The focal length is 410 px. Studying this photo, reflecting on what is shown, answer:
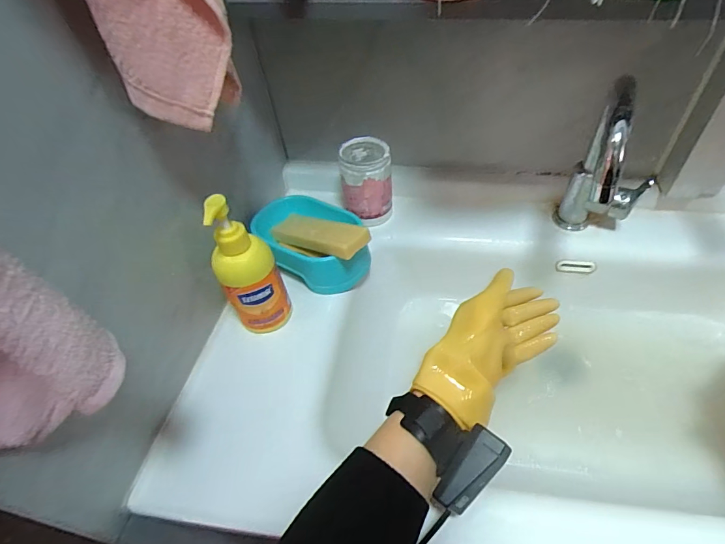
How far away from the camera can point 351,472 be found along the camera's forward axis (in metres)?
0.347

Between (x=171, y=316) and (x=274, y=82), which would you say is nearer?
(x=171, y=316)

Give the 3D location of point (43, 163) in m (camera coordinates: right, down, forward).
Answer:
(-0.198, -0.068, 0.274)

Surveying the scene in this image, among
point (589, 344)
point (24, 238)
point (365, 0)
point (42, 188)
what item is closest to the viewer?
point (24, 238)

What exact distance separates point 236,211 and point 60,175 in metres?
0.248

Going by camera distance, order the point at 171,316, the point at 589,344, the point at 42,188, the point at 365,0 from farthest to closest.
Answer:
the point at 589,344 → the point at 171,316 → the point at 365,0 → the point at 42,188

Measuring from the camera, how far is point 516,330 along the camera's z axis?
0.442m

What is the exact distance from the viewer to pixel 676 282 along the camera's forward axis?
0.542 m

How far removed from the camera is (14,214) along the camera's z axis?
0.787ft

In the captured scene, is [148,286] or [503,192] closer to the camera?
[148,286]

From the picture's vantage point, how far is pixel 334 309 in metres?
0.574

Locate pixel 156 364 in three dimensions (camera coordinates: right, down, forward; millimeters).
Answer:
(-201, 91, 420)

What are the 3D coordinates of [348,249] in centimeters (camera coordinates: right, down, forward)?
(-1.5, -2.6, 47.8)

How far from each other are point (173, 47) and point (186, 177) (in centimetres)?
14.4

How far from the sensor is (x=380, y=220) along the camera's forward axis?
0.608 metres

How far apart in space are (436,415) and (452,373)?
3.8 centimetres

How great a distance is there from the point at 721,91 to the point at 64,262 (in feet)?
2.200

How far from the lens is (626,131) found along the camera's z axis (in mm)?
354

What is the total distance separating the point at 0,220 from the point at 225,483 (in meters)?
0.354

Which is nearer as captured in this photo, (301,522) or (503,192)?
(301,522)

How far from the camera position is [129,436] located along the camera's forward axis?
403 mm

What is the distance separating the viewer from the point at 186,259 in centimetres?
44.5

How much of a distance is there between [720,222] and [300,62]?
64.5cm
